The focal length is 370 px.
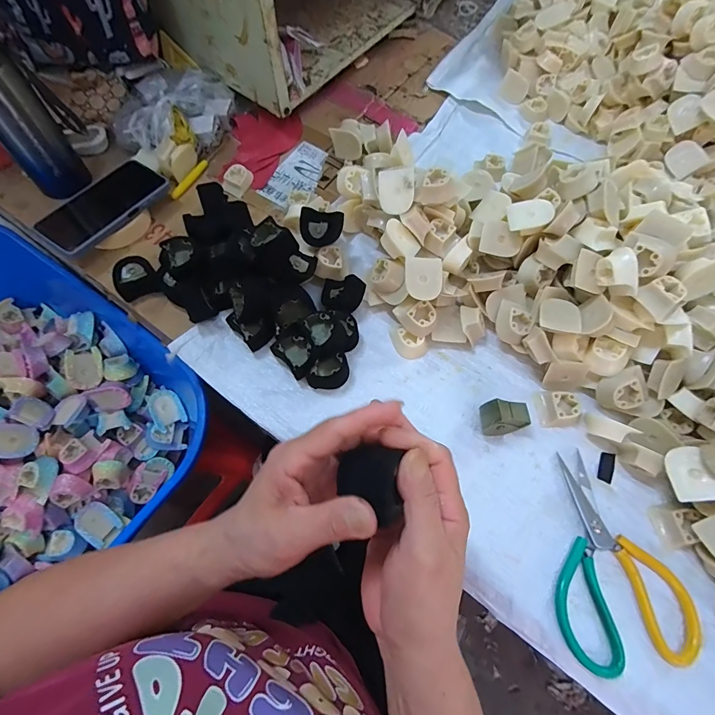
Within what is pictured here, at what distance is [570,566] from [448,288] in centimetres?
31.1

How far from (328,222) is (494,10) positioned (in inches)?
25.17

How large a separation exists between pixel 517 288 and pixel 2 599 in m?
0.53

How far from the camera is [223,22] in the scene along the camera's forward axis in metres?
0.49

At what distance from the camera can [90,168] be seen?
562 mm

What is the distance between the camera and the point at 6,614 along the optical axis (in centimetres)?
23.6

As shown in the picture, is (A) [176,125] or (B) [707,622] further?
(A) [176,125]

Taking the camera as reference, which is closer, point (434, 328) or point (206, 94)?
point (434, 328)

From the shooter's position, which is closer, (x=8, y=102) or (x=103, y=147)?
(x=8, y=102)

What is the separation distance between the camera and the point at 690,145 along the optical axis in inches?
20.87

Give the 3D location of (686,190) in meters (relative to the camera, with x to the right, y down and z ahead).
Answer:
(0.399, -0.203, 0.453)

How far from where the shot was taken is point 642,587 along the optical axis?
0.36 meters

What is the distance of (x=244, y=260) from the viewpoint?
425mm

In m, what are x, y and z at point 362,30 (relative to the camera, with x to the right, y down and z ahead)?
(0.008, -0.530, 0.607)

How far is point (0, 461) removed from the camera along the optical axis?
495 mm

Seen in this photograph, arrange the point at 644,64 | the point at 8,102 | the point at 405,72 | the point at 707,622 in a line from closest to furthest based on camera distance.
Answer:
1. the point at 707,622
2. the point at 8,102
3. the point at 644,64
4. the point at 405,72

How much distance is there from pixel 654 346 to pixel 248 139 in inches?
24.14

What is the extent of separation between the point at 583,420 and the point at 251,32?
2.033 ft

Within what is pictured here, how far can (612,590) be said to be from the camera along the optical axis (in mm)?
360

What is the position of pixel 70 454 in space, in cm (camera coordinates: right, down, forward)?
(-38.5, 13.0, 50.1)

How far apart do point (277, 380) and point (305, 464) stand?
22.5 centimetres

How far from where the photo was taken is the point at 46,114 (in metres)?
0.48

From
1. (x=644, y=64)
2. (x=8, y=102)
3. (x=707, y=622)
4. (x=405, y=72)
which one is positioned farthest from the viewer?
(x=405, y=72)
